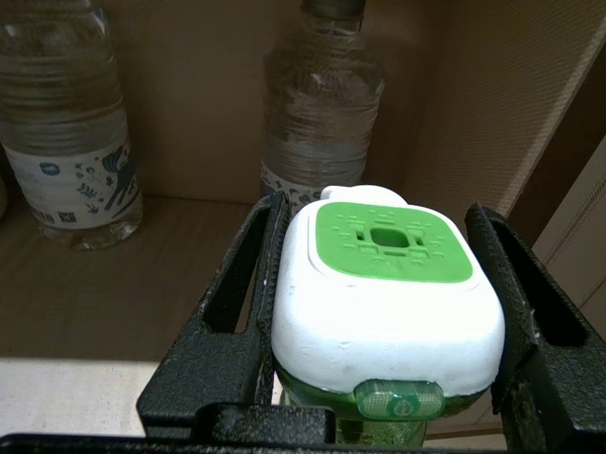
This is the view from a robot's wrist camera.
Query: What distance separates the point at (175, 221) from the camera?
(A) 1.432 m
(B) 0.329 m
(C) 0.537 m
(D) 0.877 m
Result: B
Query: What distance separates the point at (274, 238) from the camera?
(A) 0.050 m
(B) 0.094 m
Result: B
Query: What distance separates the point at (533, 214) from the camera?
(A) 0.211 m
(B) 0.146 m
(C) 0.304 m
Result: B
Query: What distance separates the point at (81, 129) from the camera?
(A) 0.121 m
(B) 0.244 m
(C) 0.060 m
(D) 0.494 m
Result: B
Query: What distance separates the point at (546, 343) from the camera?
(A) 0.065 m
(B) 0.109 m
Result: A
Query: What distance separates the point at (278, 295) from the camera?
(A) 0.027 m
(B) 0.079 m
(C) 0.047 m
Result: B
